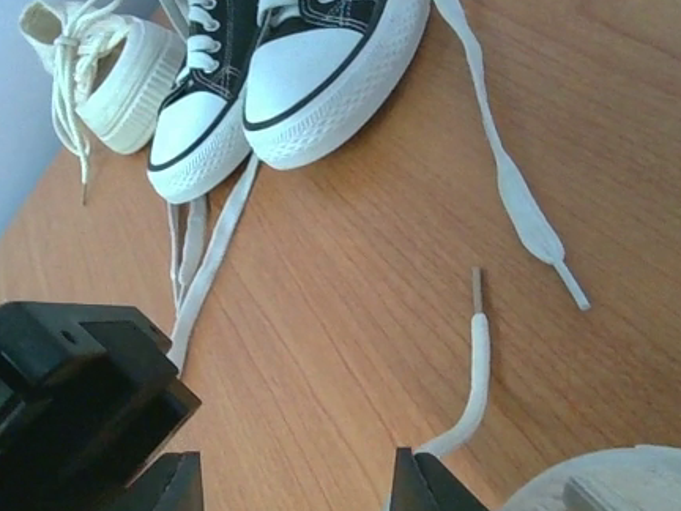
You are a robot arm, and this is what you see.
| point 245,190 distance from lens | 34.2 centimeters |
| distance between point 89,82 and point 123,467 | 41.1 centimeters |
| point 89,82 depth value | 45.7 centimeters |
